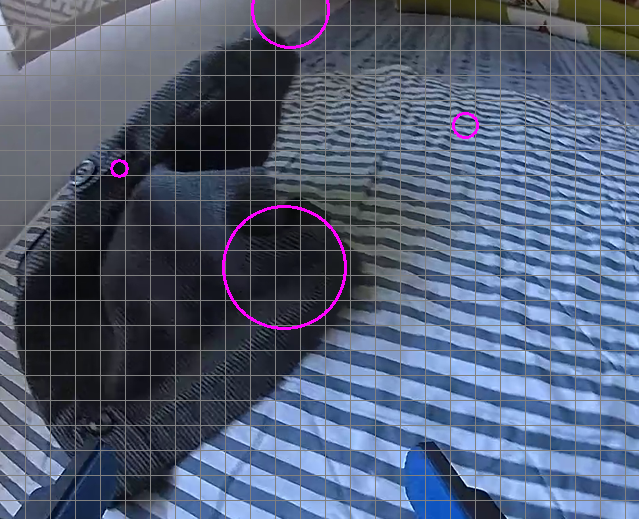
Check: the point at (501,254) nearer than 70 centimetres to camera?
yes

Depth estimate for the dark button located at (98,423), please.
about 20.9 centimetres

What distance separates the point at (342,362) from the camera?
about 26.2 centimetres

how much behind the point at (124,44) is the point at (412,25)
about 45.2 centimetres

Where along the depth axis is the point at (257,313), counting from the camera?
about 26.4 centimetres

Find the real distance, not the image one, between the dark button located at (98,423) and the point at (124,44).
about 59.0 centimetres

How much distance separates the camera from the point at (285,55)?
about 28.0 centimetres

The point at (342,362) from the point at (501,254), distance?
about 16.2 centimetres

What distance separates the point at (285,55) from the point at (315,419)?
about 24.8 centimetres

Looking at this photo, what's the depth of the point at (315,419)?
about 23.4 centimetres

